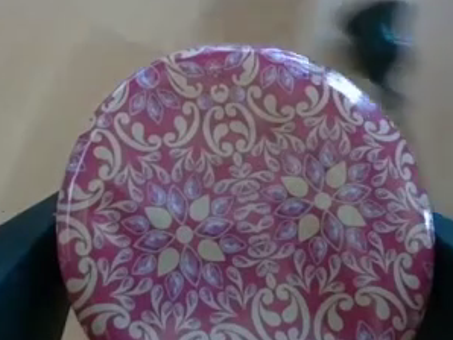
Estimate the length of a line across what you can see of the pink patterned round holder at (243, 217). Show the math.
Real size: about 5.9 cm
Edges: (57, 220), (430, 220)
Size in pixels = 430 - 57 = 373 px
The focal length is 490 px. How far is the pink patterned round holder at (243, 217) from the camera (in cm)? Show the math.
Depth = focal length * real size / size in pixels = 490 * 5.9 / 373 = 7.8 cm
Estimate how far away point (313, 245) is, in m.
0.077
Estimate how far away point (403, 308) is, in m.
0.074
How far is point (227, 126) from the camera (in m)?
0.082
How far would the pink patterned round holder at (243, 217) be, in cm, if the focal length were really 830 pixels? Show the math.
Depth = focal length * real size / size in pixels = 830 * 5.9 / 373 = 13.1 cm
